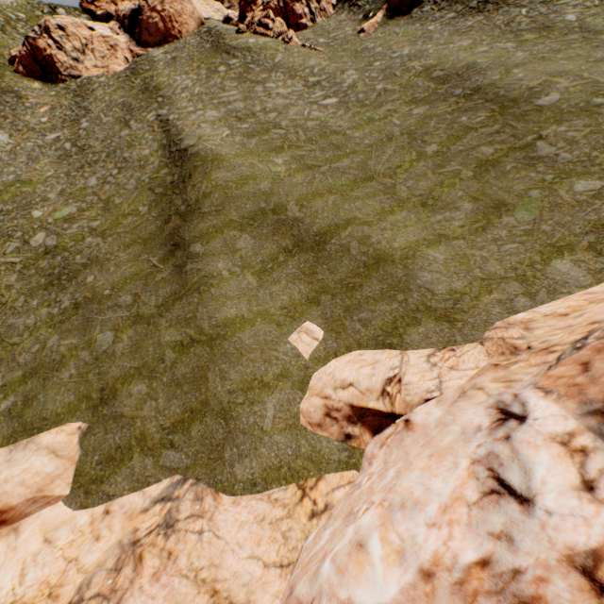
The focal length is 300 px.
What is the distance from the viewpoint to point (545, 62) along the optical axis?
18.9 m

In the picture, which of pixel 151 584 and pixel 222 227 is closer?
pixel 151 584

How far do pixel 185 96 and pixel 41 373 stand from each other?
26517 millimetres

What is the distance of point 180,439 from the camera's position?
1129cm

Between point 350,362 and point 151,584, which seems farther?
point 350,362

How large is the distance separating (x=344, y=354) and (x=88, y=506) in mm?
10945

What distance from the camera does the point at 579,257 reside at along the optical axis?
37.0 ft

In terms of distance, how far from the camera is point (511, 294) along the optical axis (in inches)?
442

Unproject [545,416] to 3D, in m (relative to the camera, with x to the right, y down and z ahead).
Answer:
(4.78, 2.26, 5.94)

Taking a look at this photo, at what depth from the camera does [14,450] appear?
1200 cm

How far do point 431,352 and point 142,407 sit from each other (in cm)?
1165

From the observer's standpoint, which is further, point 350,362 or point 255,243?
point 255,243

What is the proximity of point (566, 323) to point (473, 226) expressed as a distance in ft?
20.8

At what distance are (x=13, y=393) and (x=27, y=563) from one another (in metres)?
9.11

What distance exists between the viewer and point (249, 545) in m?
8.08

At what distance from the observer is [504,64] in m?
20.1

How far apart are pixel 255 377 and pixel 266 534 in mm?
4969

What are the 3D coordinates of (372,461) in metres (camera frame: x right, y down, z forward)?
(2.16, 4.88, 9.27)

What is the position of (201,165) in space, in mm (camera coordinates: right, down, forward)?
(-6812, -9243, 20469)

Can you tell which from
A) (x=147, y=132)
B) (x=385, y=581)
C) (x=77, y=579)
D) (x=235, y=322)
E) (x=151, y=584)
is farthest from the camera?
(x=147, y=132)

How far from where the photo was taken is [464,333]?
10.9 m

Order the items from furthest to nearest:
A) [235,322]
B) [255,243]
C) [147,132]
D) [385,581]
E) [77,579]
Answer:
[147,132], [255,243], [235,322], [77,579], [385,581]

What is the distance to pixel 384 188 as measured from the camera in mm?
16922
